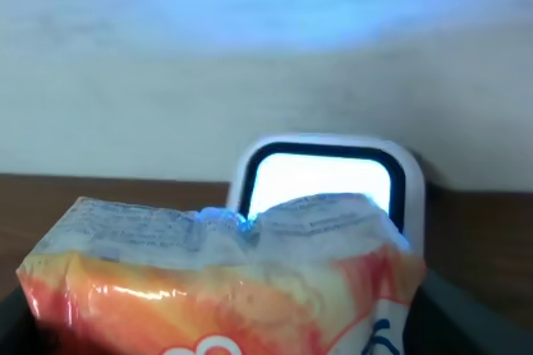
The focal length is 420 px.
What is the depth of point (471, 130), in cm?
21.3
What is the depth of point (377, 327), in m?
0.07
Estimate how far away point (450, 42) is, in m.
0.18
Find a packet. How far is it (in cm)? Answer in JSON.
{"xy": [154, 280], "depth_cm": 6.4}
